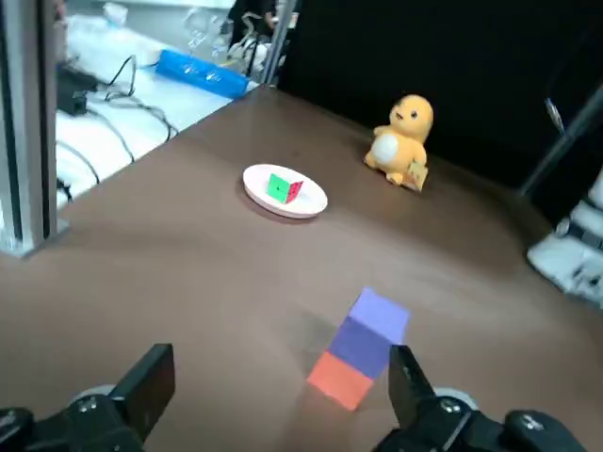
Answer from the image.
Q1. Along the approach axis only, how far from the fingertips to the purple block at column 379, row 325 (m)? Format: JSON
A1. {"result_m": 0.209}

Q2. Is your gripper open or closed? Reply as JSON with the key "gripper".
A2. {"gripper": "open"}

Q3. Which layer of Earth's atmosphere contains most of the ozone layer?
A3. The stratosphere

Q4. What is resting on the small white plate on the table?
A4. A small cube with green and red faces is on the white plate.

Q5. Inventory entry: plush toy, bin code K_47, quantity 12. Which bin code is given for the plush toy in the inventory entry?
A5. The bin code for the plush toy is K_47.

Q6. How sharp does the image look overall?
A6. Slightly soft and blurry

